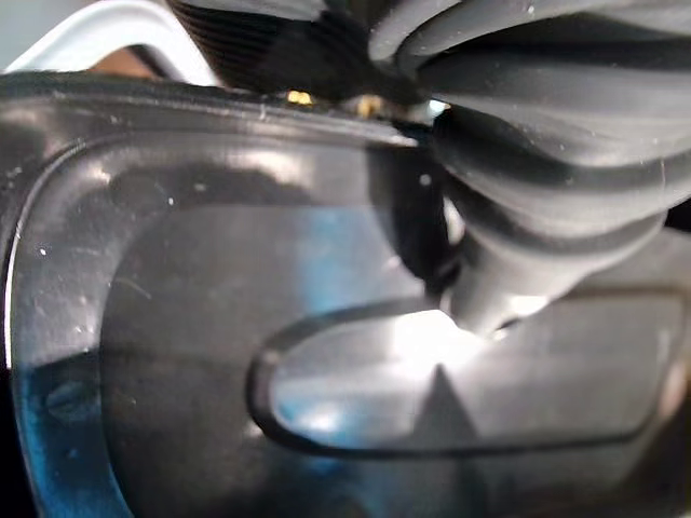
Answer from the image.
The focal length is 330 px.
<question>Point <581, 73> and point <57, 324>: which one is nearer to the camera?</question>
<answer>point <581, 73></answer>
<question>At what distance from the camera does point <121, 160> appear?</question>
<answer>70 millimeters</answer>
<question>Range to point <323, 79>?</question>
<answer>73 millimeters</answer>
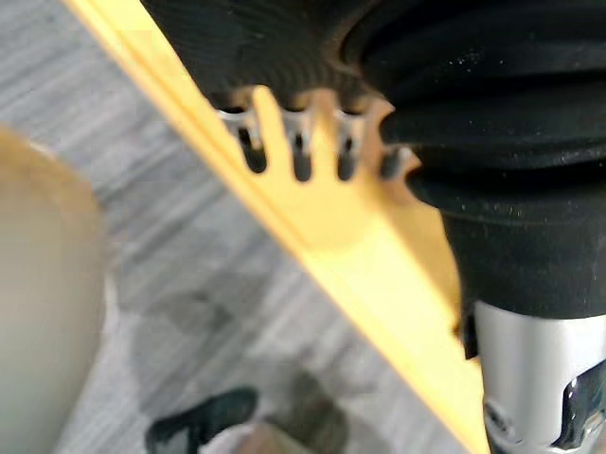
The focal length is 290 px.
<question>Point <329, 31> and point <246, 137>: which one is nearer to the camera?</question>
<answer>point <329, 31></answer>
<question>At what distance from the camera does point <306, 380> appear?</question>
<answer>612 millimeters</answer>
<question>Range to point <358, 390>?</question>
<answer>668 millimeters</answer>
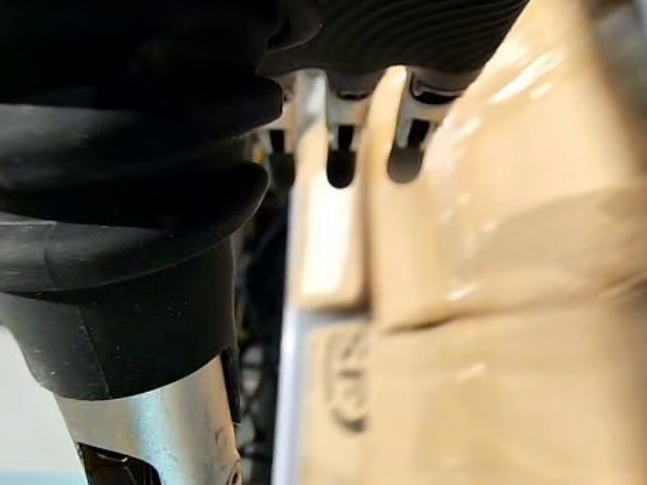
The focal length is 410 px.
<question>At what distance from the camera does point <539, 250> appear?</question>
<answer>191 millimeters</answer>
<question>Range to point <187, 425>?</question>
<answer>82 millimeters</answer>
